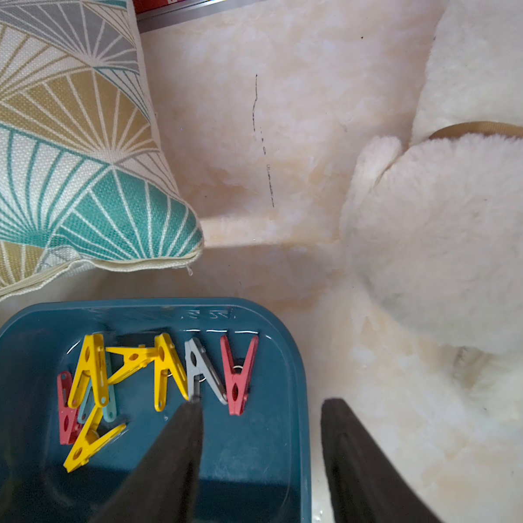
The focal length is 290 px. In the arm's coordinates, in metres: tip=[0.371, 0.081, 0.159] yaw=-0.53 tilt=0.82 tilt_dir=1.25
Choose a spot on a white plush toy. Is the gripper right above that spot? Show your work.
White plush toy: pixel (470, 235)
Going straight down, the gripper lands at: (290, 398)
Error right in the image ~ 0.092 m
Error up in the image ~ 0.072 m
Image right, in the arm's axes = (cos(yaw), sin(yaw)) = (cos(-0.53), sin(-0.53)) = (0.863, -0.506)
Image up, in the arm's axes = (-sin(yaw), cos(yaw)) = (0.506, 0.863)
Move = error right * image right + error up * image up = 0.092 * (0.863, -0.506) + 0.072 * (0.506, 0.863) = (0.116, 0.016) m
New position = tip + move = (0.371, 0.081) + (0.116, 0.016) = (0.487, 0.097) m
Length of the move = sqrt(0.116**2 + 0.016**2) = 0.117 m
Lined up (within 0.02 m)? 0.117 >= 0.02, so no
